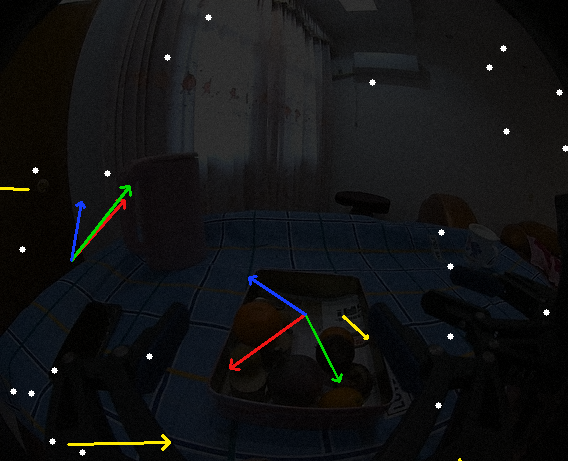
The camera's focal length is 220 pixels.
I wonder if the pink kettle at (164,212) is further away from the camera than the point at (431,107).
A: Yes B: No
B
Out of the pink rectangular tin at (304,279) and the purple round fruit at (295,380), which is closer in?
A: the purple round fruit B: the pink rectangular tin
A
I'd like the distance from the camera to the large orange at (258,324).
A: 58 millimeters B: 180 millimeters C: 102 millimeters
B
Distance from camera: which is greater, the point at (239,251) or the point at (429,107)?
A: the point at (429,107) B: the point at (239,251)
A
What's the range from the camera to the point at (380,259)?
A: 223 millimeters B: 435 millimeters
B
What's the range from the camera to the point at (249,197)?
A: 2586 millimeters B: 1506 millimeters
B
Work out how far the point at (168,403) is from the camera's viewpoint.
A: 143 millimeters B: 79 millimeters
A
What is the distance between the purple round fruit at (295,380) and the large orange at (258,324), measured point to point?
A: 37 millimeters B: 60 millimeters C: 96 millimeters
B
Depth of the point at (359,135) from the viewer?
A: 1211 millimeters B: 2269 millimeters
B
